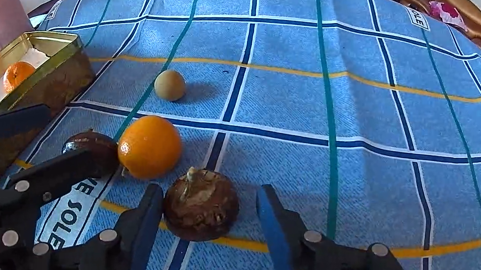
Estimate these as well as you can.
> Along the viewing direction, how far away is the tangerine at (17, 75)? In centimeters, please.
Depth: 19.8 cm.
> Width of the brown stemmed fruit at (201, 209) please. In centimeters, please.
About 3.6 cm, judging by the image.
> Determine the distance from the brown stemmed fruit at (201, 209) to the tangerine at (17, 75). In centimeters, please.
25.1 cm
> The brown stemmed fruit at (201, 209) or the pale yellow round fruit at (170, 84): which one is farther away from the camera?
Looks like the pale yellow round fruit.
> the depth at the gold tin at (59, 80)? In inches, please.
7.6 in from the camera.
